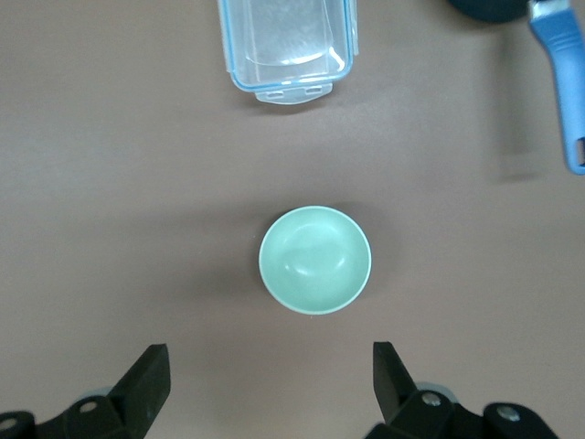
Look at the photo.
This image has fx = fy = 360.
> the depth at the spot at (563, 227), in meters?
0.448m
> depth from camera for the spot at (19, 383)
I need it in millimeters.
536mm
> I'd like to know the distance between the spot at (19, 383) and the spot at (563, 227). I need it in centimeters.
80.5cm
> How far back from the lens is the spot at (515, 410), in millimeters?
94mm
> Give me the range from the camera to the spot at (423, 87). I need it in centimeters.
42.9cm
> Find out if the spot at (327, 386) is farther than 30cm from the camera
Yes
